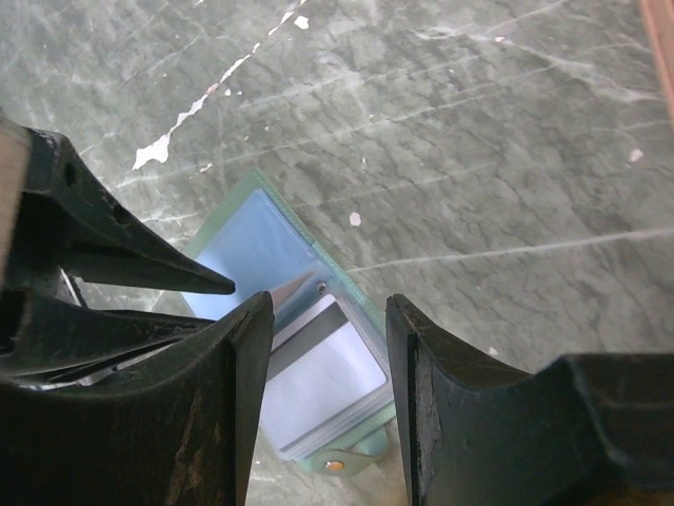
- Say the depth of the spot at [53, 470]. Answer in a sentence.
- That's 4 centimetres.
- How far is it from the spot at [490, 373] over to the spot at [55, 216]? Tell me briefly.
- approx 13 centimetres
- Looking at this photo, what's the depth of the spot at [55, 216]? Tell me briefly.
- Close to 12 centimetres.
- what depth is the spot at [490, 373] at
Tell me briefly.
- About 7 centimetres.
